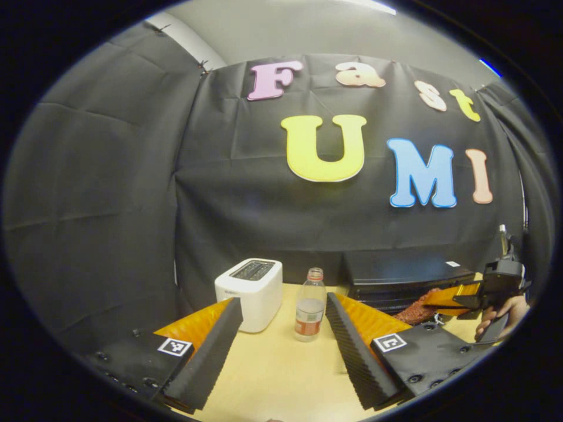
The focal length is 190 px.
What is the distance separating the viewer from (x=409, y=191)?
0.623 metres

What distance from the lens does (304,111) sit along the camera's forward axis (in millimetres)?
709

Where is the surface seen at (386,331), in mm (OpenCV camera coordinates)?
(60, 77, 72)

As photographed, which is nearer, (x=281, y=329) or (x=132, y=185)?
(x=281, y=329)

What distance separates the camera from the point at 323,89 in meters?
0.690

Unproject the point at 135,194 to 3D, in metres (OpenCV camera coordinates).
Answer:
(-0.535, -0.071, 0.532)

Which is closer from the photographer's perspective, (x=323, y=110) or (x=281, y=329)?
(x=281, y=329)

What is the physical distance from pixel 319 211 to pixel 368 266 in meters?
0.321

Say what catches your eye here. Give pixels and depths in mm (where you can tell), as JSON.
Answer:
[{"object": "food", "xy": [417, 309]}, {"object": "wooden table", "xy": [278, 375]}, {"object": "white toaster", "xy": [251, 292], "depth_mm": 361}, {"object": "plastic bottle", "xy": [310, 305], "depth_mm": 341}, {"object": "oven", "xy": [406, 275], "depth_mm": 335}]

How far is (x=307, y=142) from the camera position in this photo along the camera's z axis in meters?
0.697

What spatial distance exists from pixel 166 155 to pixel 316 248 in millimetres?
761

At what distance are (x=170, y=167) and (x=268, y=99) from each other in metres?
0.563

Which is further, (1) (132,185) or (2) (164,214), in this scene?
(2) (164,214)

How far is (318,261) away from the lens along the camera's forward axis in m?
0.694

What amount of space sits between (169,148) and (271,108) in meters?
0.495

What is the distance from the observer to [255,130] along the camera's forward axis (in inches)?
29.15

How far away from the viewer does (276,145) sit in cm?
72.2

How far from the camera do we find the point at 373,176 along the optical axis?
65.1 centimetres
